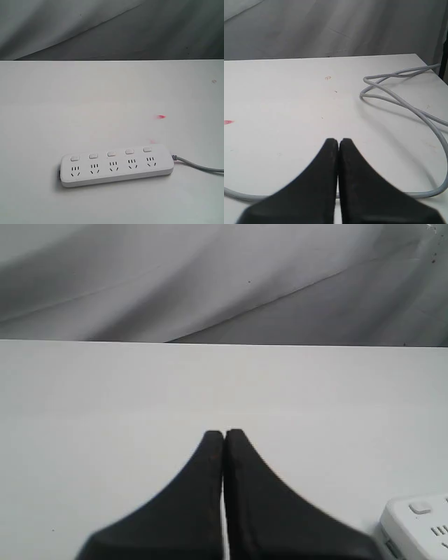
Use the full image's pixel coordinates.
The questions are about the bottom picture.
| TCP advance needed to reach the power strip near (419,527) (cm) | 12.6 |
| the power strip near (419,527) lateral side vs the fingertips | right |
